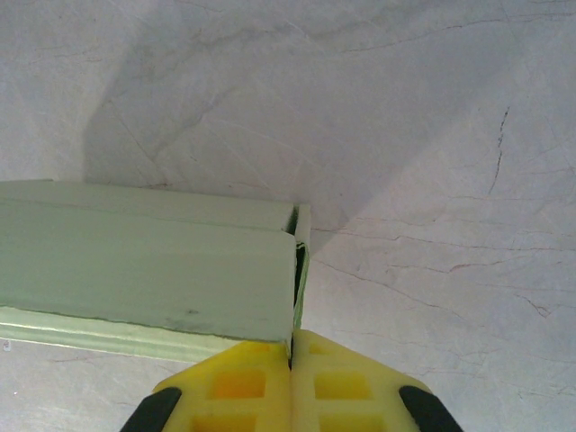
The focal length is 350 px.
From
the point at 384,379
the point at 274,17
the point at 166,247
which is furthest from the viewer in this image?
the point at 274,17

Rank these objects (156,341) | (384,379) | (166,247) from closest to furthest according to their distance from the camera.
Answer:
(384,379), (156,341), (166,247)

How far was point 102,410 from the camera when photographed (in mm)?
236

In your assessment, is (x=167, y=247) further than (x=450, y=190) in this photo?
No

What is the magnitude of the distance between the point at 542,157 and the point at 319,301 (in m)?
0.142

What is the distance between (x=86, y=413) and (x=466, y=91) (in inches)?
12.14

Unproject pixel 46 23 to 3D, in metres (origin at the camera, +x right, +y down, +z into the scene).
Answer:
(-0.138, -0.113, 0.204)

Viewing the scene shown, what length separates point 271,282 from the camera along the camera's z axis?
3.93 inches

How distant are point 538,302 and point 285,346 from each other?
18.2 centimetres

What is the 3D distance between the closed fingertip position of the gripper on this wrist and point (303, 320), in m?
0.121

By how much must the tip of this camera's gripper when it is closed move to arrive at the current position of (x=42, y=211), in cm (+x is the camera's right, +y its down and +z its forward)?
(-8.8, -3.7, 3.3)

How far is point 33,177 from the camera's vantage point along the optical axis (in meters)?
0.218

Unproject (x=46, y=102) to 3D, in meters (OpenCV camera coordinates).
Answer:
(-0.143, -0.069, 0.210)

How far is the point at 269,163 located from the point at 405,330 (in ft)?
0.408

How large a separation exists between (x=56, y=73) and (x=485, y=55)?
240 millimetres

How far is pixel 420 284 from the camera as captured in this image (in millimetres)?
200

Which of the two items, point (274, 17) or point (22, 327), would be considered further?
point (274, 17)

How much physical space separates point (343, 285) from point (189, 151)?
118 millimetres

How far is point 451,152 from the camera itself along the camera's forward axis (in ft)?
0.617

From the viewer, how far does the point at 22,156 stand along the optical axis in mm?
217

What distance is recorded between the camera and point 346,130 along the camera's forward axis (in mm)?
193

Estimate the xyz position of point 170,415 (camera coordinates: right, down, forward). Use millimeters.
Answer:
(-18, 32, 56)

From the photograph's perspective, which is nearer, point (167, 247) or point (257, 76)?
point (167, 247)

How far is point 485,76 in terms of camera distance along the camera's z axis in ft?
0.595

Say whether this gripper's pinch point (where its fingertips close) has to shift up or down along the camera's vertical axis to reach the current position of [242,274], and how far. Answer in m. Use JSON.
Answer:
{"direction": "up", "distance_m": 0.019}

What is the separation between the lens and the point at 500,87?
0.594 ft

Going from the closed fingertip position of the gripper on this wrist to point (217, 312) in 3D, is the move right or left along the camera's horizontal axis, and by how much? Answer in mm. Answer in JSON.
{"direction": "left", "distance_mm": 18}
